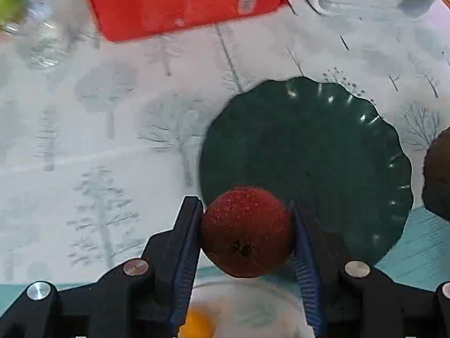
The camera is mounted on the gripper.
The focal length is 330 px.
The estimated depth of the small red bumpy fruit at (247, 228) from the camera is 10.2 centimetres.
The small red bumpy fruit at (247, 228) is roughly 3.1 centimetres across.
